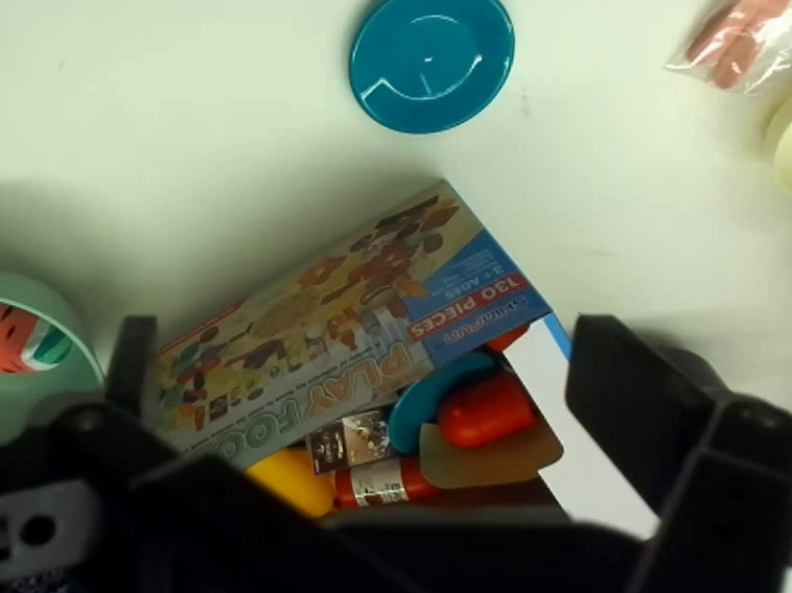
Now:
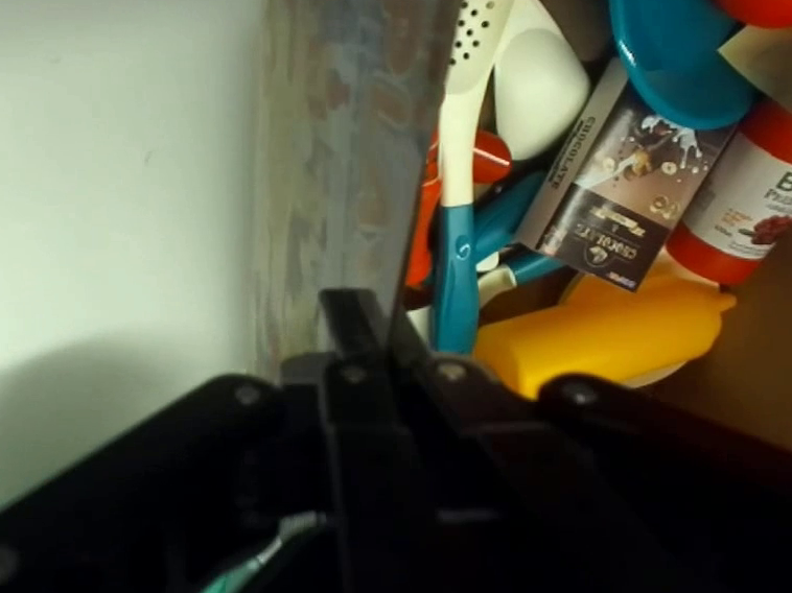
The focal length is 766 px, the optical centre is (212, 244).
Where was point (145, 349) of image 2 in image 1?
[52, 194]
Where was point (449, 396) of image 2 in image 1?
on the gripper
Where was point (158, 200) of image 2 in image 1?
[68, 94]
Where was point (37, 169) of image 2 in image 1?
out of view
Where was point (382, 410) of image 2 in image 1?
on the gripper
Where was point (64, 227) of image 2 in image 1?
out of view
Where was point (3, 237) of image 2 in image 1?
out of view
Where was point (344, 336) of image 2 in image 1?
on the gripper
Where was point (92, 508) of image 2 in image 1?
on the gripper
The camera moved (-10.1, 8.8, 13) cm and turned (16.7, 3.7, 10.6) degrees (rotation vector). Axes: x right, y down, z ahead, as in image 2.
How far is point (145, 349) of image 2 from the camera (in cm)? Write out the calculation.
Same point in image 1: (52, 194)
Lens distortion: small
With the camera's turn undone = (52, 194) rotated by (-16.7, -3.7, -10.6) degrees = (8, 457)
Disparity in x = 8 − 145 = -137 px
Pixels from centre = 8 − 212 = -204 px
Depth = (focal length × move right − pixels from centre × move ahead) / disparity = (766 × (-10.1) − (-204) × 13) / (-137) = (-7736.6 − (-2652)) / (-137) = -5084.6 / (-137) = 37.1 cm
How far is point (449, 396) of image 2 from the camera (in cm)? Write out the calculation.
Same point in image 1: it moves with the camera, so can't triangulate
Depth by eye ≈ 12.1 cm
